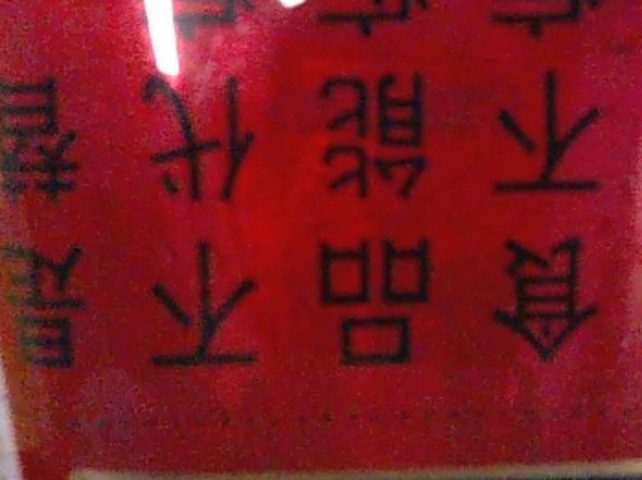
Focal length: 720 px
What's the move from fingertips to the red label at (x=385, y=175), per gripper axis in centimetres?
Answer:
left: 0.1; up: 5.0; back: 2.0
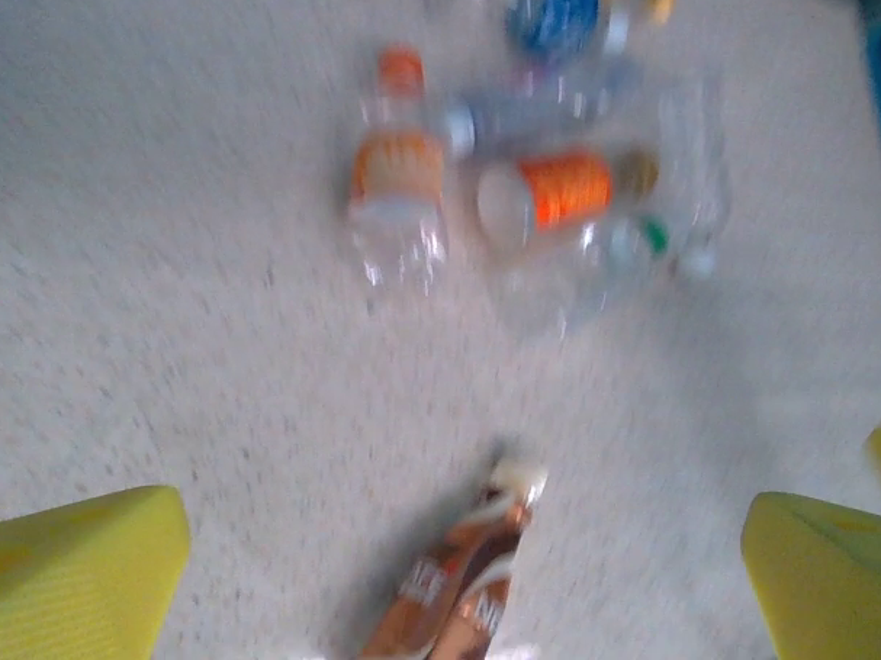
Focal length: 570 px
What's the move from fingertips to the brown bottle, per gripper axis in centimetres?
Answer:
left: 0.3; down: 19.4; forward: 13.3
